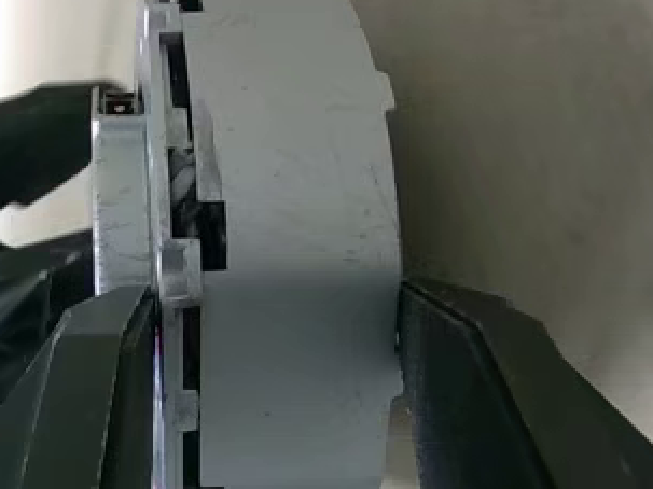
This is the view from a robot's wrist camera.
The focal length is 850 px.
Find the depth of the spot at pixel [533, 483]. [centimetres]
Roughly 7.0 cm
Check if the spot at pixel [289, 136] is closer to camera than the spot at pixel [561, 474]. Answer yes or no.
No
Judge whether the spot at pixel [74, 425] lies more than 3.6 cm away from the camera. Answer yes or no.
Yes
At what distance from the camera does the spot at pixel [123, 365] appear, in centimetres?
Roughly 7.6 cm
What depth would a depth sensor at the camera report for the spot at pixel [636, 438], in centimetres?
Roughly 7.4 cm
